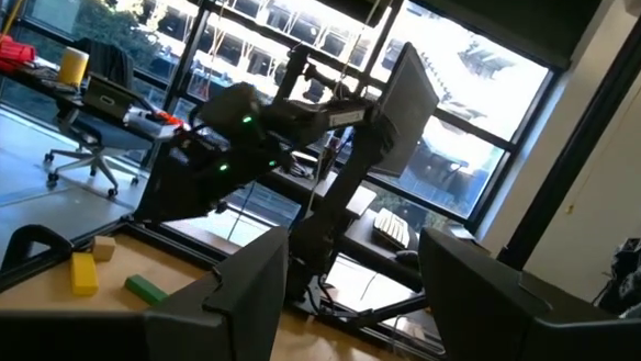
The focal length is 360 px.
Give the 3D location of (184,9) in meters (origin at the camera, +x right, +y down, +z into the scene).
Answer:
(-1.272, -1.607, 3.320)

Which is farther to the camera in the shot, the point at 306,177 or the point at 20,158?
the point at 20,158

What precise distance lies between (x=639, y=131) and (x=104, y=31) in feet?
15.971

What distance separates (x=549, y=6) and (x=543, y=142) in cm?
118.1

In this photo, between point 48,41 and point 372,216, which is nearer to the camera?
point 372,216

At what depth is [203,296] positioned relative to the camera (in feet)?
0.208

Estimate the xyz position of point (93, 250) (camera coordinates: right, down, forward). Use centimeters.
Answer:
(-38.9, 12.1, 60.4)

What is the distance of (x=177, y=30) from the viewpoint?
3356 millimetres

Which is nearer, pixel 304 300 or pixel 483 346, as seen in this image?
pixel 483 346

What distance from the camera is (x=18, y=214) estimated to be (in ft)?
6.999

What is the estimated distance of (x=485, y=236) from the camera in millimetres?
3310

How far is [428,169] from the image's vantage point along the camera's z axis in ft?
11.945

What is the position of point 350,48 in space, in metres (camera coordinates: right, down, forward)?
(0.285, -1.240, 3.342)

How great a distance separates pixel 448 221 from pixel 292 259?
3298 mm

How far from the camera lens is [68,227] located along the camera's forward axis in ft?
7.279

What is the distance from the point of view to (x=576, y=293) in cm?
323.0

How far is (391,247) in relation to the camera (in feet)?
3.976

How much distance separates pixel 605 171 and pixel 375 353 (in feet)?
10.852

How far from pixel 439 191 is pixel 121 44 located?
3.467m

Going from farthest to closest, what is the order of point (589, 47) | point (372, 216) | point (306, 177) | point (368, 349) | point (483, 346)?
1. point (589, 47)
2. point (372, 216)
3. point (306, 177)
4. point (368, 349)
5. point (483, 346)

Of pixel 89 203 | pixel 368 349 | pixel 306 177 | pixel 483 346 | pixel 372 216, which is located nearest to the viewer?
pixel 483 346

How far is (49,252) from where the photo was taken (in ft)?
1.802

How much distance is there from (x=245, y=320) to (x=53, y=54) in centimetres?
437.8
